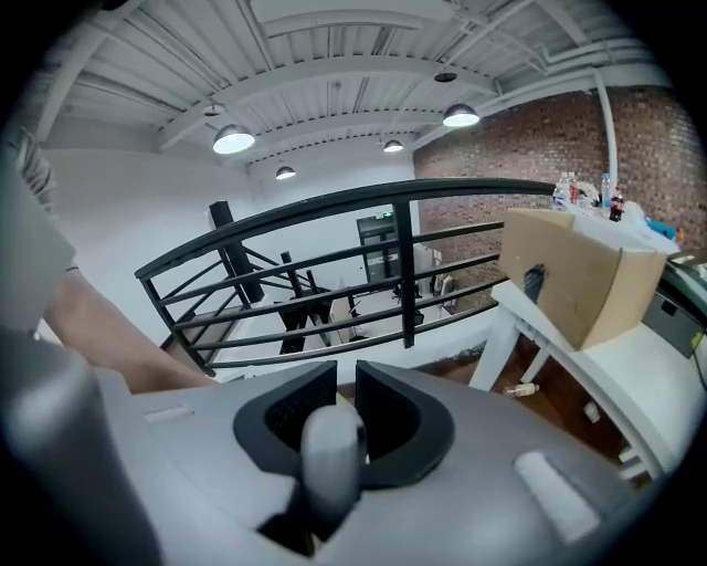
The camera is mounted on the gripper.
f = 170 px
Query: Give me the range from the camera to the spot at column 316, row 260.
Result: The depth is 26.2 inches.
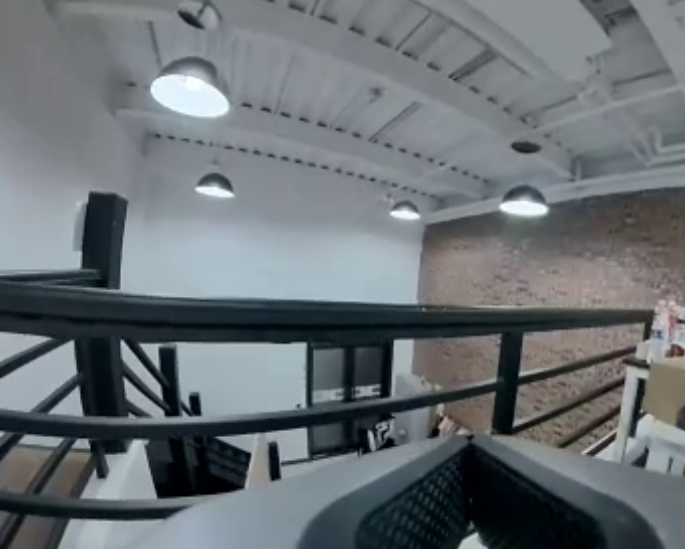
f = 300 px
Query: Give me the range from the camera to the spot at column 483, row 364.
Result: The depth is 185.9 inches.
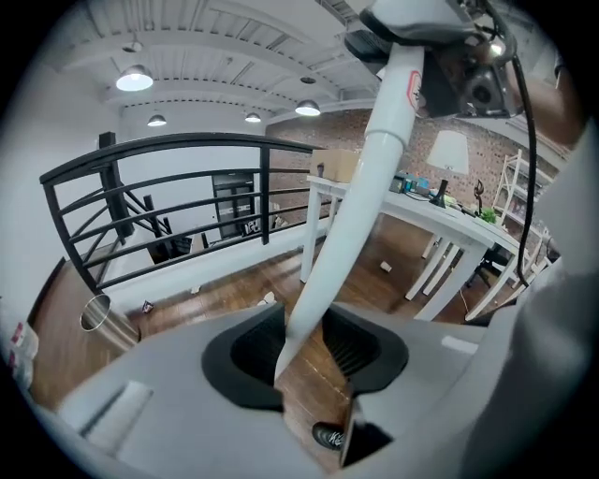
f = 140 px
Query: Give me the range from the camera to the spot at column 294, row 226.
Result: The depth is 57.9 inches.
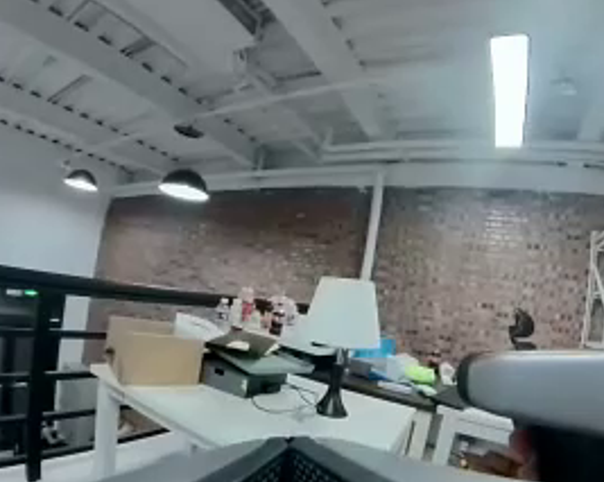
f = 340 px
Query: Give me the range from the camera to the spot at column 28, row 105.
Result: The depth is 139.5 inches.
